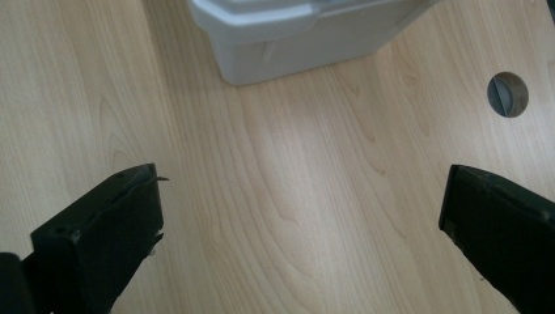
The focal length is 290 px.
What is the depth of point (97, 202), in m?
0.066
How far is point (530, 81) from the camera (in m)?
0.305
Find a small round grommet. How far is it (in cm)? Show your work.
Position in the image: (508, 94)
Edges: (507, 72), (507, 117)
Size in pixels = 117 - 72 = 45 px
Physical size ~ 4.8 cm
Depth = focal length * physical size / size in pixels = 290 * 4.8 / 45 = 30.9 cm
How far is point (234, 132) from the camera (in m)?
0.256
